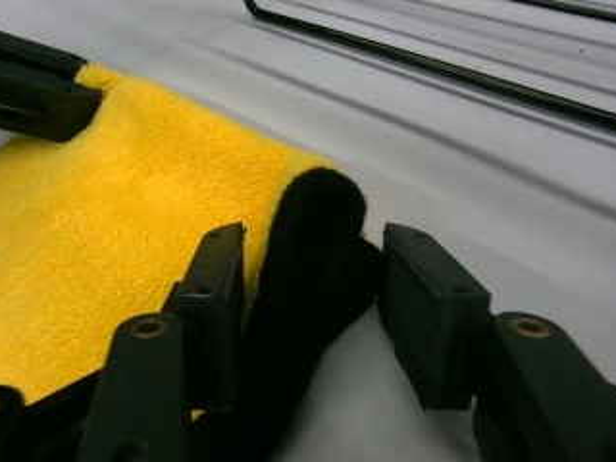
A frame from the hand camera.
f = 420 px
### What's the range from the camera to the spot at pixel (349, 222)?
Around 0.091 metres.

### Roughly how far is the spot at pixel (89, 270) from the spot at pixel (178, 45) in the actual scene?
Around 0.125 metres.

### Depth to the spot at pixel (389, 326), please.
Around 0.104 metres.

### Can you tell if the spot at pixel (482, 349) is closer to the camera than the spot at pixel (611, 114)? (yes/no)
Yes.

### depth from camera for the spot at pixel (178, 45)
Around 0.186 metres.

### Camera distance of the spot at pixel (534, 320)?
Around 0.070 metres.

